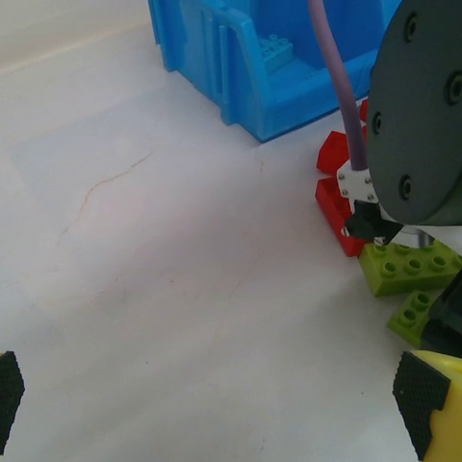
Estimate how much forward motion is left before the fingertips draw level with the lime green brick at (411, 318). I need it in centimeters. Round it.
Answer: around 12 cm
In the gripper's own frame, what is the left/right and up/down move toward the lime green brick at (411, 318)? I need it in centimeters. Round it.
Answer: right: 13 cm, down: 8 cm
